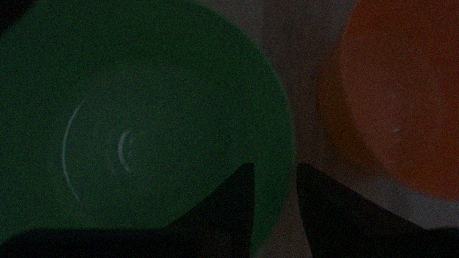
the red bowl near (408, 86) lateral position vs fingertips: 9.5 cm right
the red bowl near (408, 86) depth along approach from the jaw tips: 8.3 cm
